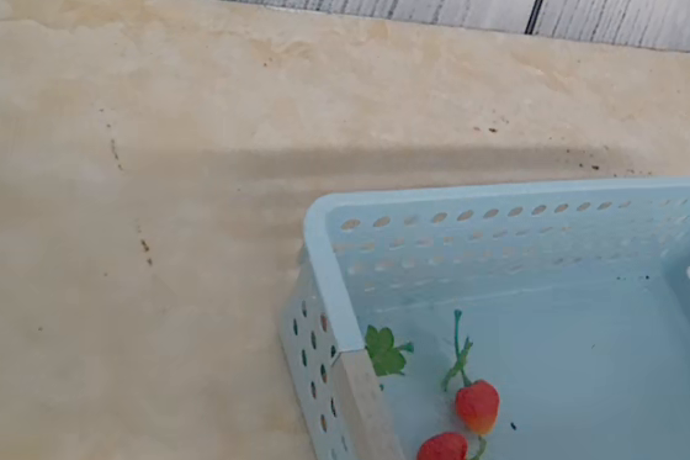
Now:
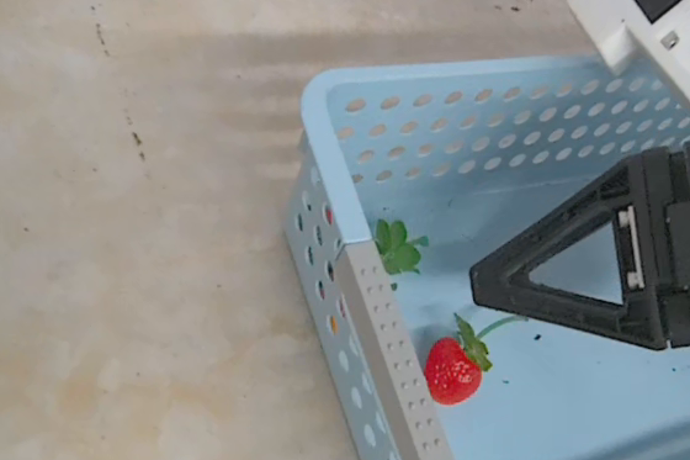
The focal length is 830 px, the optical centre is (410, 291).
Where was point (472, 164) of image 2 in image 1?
[451, 274]
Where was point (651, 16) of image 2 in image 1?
moved
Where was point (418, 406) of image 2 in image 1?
out of view
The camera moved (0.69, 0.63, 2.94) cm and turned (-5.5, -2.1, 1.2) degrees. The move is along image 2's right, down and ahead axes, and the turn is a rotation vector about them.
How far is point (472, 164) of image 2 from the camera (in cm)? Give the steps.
Same point in image 1: (451, 274)
Lens distortion: small, but non-square pixels can throw off triangulation
Estimated depth ≈ 37.8 cm
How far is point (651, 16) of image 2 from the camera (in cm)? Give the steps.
Same point in image 1: it moved, so can't triangulate
Estimated depth ≈ 28.5 cm
